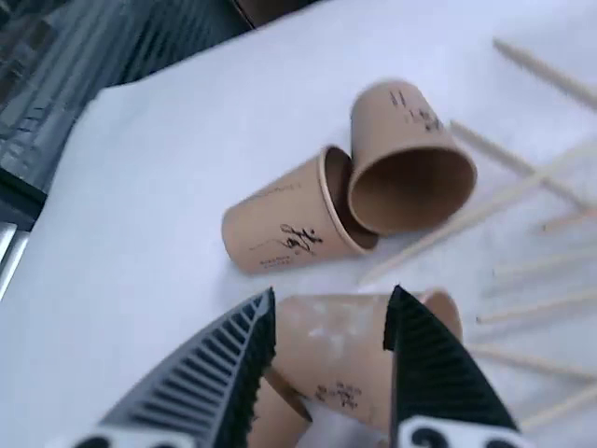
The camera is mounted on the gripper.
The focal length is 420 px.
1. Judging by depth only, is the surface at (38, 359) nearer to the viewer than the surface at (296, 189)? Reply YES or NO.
NO.
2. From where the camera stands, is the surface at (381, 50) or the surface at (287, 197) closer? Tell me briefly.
The surface at (287, 197) is closer to the camera.
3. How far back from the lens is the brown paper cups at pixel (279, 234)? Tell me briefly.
About 249 mm from the camera.
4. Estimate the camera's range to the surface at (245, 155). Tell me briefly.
Estimated at 389 mm.
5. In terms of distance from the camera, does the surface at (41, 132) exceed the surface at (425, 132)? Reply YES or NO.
YES.
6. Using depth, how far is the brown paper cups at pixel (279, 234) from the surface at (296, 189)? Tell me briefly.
It's about 29 mm.
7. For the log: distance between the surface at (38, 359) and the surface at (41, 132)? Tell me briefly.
Straight line: 328 mm.
